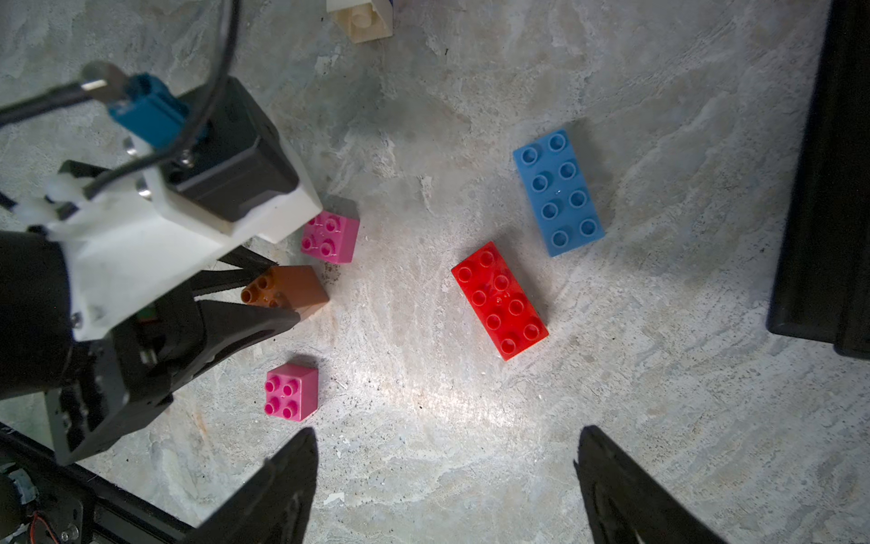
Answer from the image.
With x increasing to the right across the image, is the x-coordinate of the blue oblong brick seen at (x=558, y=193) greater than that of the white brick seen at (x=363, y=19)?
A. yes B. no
A.
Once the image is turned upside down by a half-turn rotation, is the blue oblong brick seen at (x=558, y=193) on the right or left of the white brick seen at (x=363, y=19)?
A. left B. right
A.
